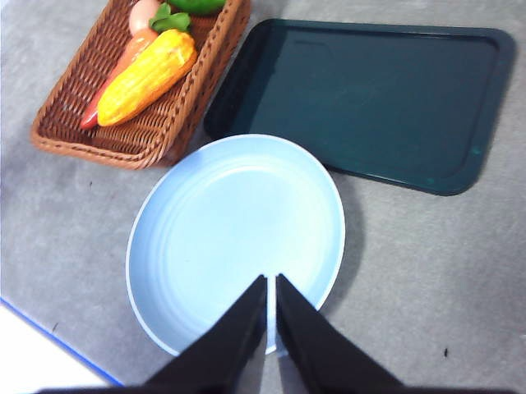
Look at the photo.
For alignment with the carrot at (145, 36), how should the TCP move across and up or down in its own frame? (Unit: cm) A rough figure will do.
14 cm to the left, then 9 cm up.
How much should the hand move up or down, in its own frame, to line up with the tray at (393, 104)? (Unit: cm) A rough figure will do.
3 cm up.
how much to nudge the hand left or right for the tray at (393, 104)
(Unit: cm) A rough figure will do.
11 cm to the right.
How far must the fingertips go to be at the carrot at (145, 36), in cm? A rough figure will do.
40 cm.
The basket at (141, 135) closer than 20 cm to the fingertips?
Nope.
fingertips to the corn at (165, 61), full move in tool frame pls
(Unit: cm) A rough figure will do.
11 cm to the left, then 6 cm up, then 32 cm forward.
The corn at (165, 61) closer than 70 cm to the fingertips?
Yep.
